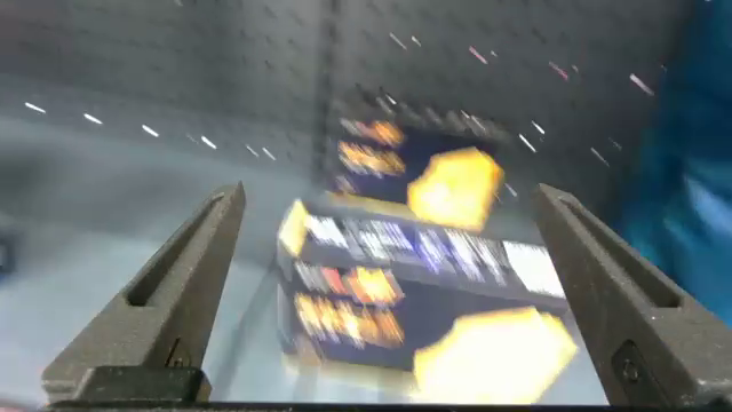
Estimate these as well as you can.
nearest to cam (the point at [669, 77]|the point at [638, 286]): the point at [638, 286]
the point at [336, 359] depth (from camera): 10.1 inches
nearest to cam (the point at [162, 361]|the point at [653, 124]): the point at [162, 361]
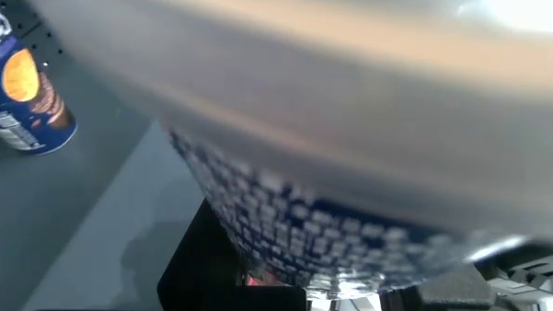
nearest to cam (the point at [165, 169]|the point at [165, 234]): the point at [165, 234]
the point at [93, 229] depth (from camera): 10.6 inches
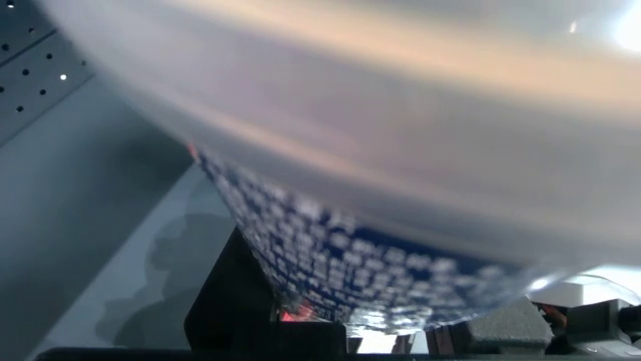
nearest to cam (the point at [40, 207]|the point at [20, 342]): the point at [20, 342]
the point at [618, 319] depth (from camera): 12.2 inches
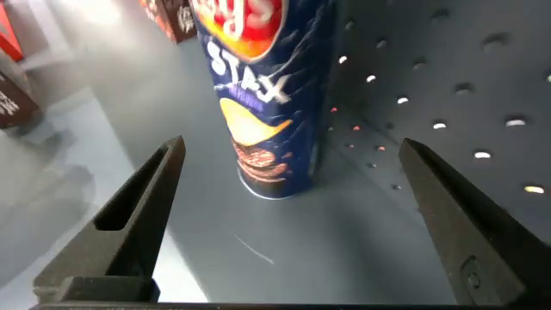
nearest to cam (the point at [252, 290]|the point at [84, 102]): the point at [252, 290]
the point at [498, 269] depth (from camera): 2.7 inches
